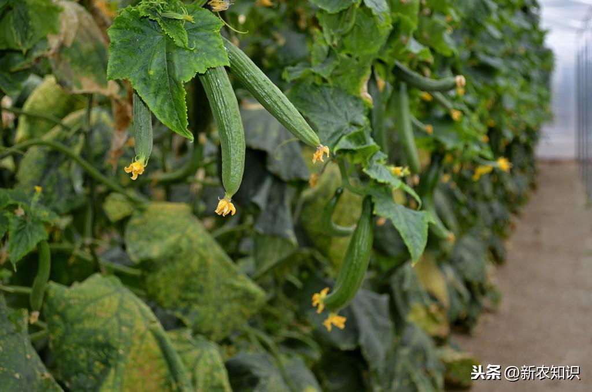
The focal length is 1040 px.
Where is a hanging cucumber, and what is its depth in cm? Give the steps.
Position in the image: (226, 132)
Edge pixels: (219, 66), (235, 212)
Size in the image = sqrt((235 - 219)**2 + (212 - 66)**2) = 147 px
Real size ~ 14.5 cm
Depth = focal length * real size / size in the image = 1040 * 14.5 / 147 = 102.6 cm
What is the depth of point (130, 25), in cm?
102.7
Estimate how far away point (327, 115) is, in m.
1.266
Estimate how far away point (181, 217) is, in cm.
152.6
